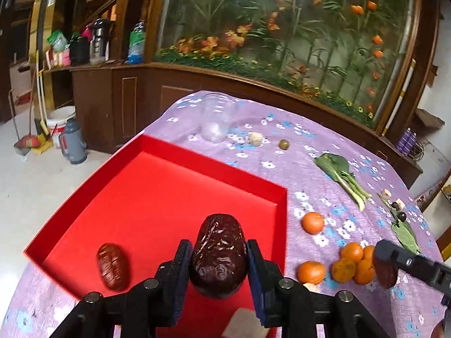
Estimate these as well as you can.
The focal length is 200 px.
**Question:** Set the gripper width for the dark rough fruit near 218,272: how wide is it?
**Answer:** 2.9cm wide.

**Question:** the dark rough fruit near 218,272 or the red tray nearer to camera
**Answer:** It's the dark rough fruit.

